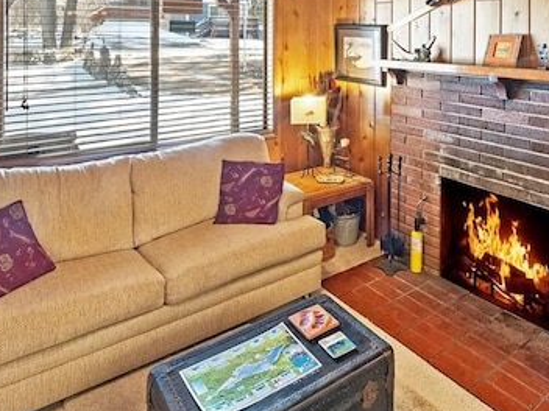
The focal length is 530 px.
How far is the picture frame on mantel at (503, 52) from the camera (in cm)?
315.6
